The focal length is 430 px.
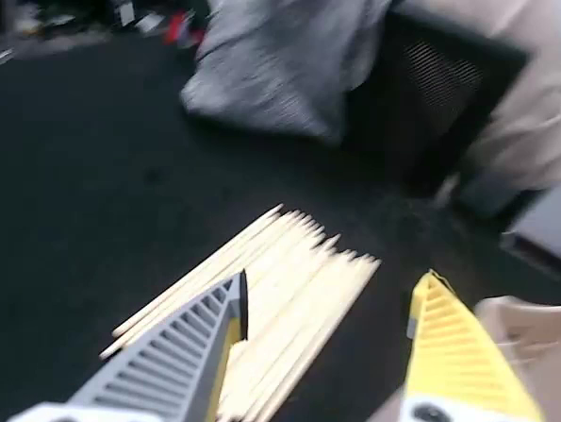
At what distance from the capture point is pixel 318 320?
0.338 metres

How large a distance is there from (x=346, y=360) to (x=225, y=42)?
0.376 meters

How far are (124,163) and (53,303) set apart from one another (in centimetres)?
15.7

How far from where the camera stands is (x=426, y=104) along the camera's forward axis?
53.1cm

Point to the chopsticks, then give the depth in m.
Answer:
(279,268), 0.362 m

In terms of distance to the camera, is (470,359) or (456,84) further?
(456,84)

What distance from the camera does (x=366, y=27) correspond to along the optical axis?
18.88 inches

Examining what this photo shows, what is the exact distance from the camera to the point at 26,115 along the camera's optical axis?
1.346ft

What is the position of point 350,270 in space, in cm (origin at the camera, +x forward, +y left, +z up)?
(38.7, -6.3, -5.3)

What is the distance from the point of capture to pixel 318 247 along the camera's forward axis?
1.295 feet

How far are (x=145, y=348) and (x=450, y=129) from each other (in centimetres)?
52.7

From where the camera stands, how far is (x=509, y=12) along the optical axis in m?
0.486

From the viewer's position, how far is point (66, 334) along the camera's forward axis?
0.274 m

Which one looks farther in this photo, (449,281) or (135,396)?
(449,281)

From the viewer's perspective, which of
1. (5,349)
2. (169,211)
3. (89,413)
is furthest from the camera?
(169,211)

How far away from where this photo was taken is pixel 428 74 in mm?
505

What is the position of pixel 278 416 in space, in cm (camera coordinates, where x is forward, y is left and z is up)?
(27.9, 0.1, -13.2)
